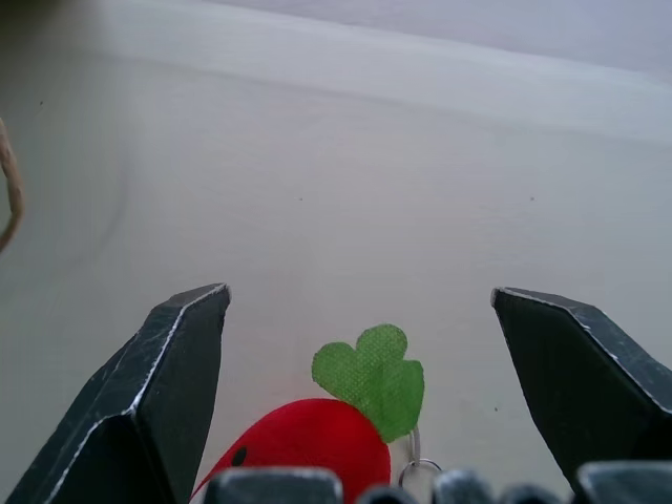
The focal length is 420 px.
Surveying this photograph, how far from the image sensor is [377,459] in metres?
0.12

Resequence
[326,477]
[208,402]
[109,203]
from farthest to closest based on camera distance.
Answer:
[109,203] > [208,402] > [326,477]

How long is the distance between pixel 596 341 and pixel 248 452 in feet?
0.29

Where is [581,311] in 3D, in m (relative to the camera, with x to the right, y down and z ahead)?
(0.045, 0.010, 0.074)

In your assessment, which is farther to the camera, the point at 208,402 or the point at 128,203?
the point at 128,203

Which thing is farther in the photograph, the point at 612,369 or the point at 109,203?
the point at 109,203

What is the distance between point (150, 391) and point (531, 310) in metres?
0.07

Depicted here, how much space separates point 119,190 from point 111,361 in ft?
0.47

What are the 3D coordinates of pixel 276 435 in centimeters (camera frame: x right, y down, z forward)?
(-1.5, 4.9, 11.3)

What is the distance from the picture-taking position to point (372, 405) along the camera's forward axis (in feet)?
0.43

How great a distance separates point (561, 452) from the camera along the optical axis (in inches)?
2.96

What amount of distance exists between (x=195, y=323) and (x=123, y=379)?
0.02m

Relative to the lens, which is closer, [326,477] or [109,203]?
[326,477]

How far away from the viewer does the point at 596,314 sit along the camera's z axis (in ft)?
0.24

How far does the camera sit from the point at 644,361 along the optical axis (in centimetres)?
6.3

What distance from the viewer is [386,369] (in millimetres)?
133

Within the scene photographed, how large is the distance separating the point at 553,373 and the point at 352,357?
0.07 m

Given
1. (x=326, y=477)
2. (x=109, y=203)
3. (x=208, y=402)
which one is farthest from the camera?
(x=109, y=203)

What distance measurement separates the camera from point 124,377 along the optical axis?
0.202ft

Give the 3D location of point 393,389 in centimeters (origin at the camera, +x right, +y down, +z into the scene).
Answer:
(2.0, 4.3, 13.3)

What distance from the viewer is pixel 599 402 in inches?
2.60

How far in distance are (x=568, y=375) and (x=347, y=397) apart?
7.4cm

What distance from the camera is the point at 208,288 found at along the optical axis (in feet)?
0.31
